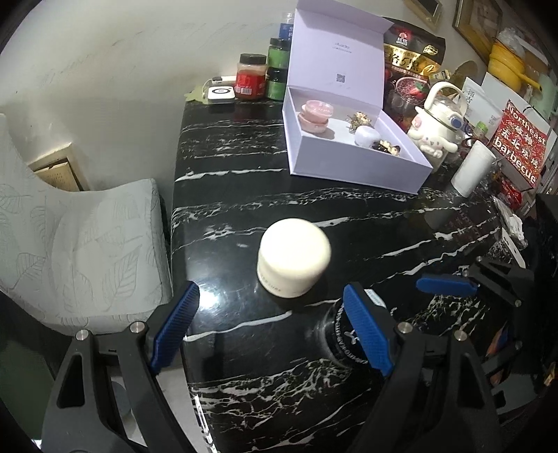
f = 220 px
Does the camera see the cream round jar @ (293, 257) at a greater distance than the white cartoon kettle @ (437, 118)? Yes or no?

no

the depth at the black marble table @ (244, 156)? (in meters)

0.291 meters

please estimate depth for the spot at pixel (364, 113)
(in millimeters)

404 millimeters

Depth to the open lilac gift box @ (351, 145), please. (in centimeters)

24.1 centimeters

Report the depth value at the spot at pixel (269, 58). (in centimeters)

37.9 centimeters

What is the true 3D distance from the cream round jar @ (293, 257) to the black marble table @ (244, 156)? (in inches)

7.7 inches

